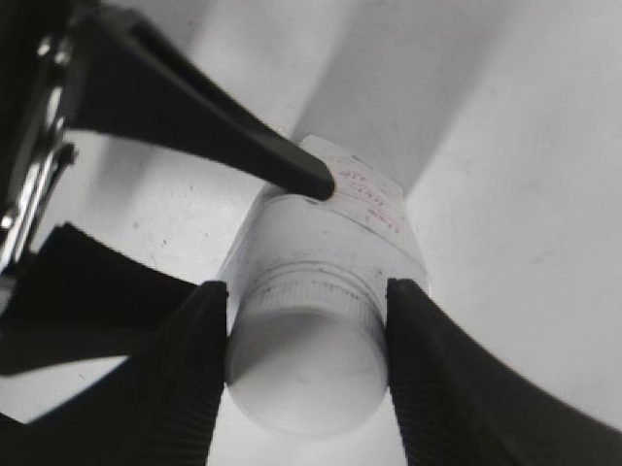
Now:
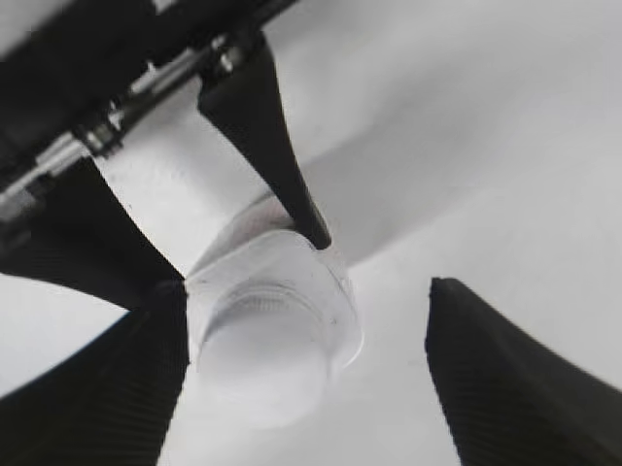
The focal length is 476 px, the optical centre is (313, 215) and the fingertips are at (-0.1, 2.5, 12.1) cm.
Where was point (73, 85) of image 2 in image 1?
out of view
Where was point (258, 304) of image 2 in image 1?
[271, 298]
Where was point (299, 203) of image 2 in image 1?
[270, 164]
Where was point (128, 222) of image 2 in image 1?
[133, 267]
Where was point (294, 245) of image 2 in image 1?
[292, 209]
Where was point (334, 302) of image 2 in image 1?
[367, 250]
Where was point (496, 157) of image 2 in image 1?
out of view
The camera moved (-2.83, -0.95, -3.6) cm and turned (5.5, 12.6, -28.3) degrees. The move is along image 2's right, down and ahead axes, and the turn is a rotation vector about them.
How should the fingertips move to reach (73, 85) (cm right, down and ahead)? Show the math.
Match in image 1: out of view, so can't triangulate
Estimated depth ≈ 10.8 cm
Right of the camera = (x − centre x) × depth / focal length = (73 − 313) × 10.8 / 476 = -5.4 cm
Down from the camera = (y − centre y) × depth / focal length = (85 − 215) × 10.8 / 476 = -2.9 cm
From the fingertips = (right, down, depth) − fingertips = (-5.4, -2.9, 10.8) − (-0.1, 2.5, 12.1) = (-5.3, -5.4, -1.3) cm
Between the fingers? no
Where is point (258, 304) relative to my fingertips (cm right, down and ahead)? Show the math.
Match in image 1: (271, 298)
Lens distortion: small
Without the rotation = (271, 298) rotated by (-5.5, -12.6, 28.3) degrees = (115, 291)
Shift in x = 115 − 258 = -143 px
Pixels from centre = 115 − 313 = -198 px
Depth = (focal length × move right − pixels from centre × move ahead) / shift = (476 × (-2.83) − (-198) × (-3.6)) / (-143) = (-1347.08 − 712.8) / (-143) = -2059.88 / (-143) = 14.4 cm
Right of the camera = (x − centre x) × depth / focal length = (258 − 313) × 14.4 / 476 = -1.7 cm
Down from the camera = (y − centre y) × depth / focal length = (304 − 215) × 14.4 / 476 = 2.7 cm
From the fingertips = (right, down, depth) − fingertips = (-1.7, 2.7, 14.4) − (-0.1, 2.5, 12.1) = (-1.6, 0.2, 2.3) cm
Between the fingers? no
